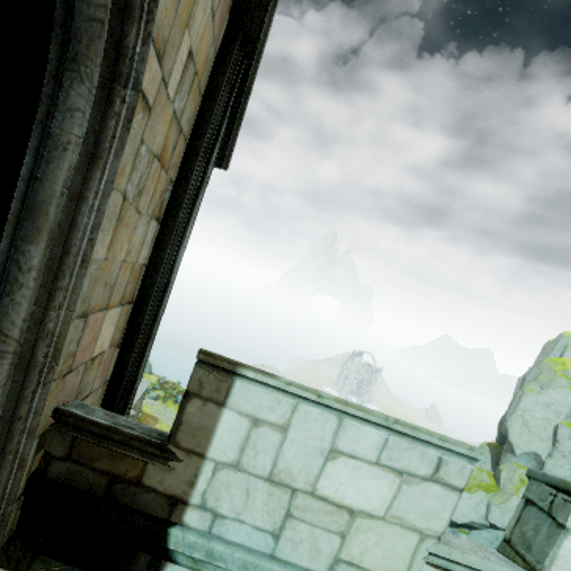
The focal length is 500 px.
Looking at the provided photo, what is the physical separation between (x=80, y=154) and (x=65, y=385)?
181 cm

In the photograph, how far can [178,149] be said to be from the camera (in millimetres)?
5077

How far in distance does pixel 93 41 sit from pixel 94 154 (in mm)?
544

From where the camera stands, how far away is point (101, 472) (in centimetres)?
354

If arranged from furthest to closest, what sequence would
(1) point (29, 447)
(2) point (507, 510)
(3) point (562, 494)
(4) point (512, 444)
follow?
(4) point (512, 444), (2) point (507, 510), (3) point (562, 494), (1) point (29, 447)

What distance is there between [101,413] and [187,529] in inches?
46.1

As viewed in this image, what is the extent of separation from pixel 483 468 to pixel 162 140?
148 ft

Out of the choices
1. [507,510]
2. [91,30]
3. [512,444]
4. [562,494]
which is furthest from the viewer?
[512,444]

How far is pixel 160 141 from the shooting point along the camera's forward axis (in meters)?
4.21

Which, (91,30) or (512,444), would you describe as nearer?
(91,30)

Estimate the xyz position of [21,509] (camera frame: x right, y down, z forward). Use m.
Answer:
(-2.03, 1.72, 3.43)

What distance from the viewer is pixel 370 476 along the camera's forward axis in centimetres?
375

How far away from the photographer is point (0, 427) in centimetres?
276

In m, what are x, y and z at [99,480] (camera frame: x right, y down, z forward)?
(-1.43, 1.50, 3.53)

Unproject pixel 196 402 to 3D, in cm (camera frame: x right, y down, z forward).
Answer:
(-68, 88, 360)

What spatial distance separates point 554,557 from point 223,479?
2578 mm

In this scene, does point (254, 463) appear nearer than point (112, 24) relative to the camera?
No

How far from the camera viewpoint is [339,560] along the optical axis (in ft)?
12.3

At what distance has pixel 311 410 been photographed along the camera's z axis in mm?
3685

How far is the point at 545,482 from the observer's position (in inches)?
169

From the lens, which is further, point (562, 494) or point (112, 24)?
point (562, 494)

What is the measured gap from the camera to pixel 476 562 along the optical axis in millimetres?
3865

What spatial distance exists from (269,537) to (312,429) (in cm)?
92
